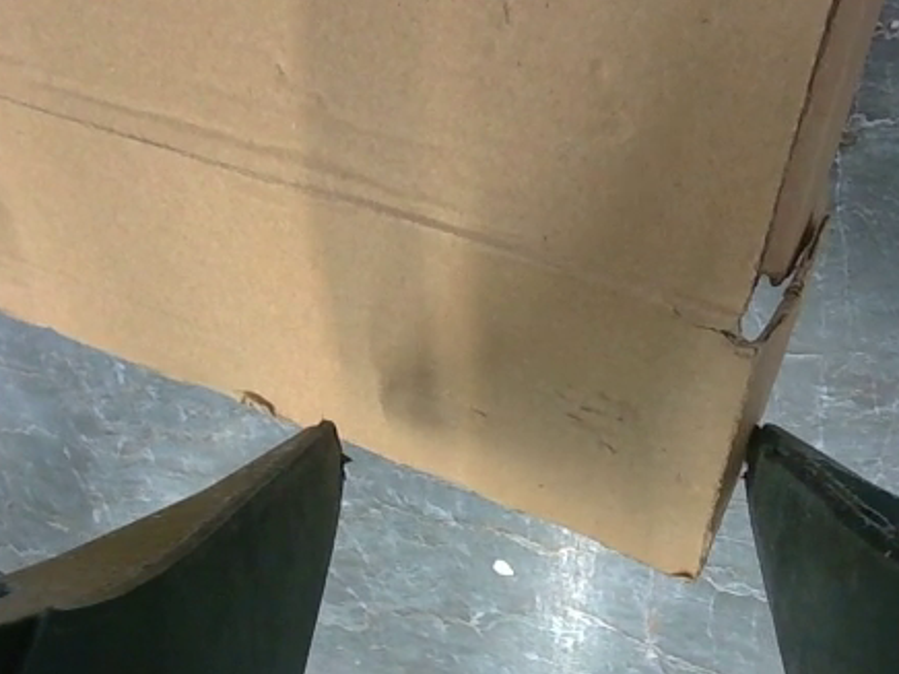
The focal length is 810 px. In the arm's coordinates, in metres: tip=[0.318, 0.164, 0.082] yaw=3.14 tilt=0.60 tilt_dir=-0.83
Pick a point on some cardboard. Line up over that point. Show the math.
Cardboard: at (429, 155)
Spot straight below the gripper: (540, 446)
Gap right in the picture ≈ -0.017 m
Gap up in the picture ≈ 0.053 m
Picture right, in the arm's axes = (cos(yaw), sin(yaw)) = (cos(3.14), sin(3.14)) = (-1.000, 0.002)
Picture up, in the arm's axes = (-sin(yaw), cos(yaw)) = (-0.002, -1.000)
Move = gap right × picture right + gap up × picture up = -0.017 × (-1.000, 0.002) + 0.053 × (-0.002, -1.000) = (0.017, -0.053) m
Goal = tip + move = (0.318, 0.164) + (0.017, -0.053) = (0.335, 0.111) m
Length of the move = √(0.017² + (-0.053)²) = 0.056 m
Lined up before moving (within 0.02 m)? 0.056 ≥ 0.02, so no
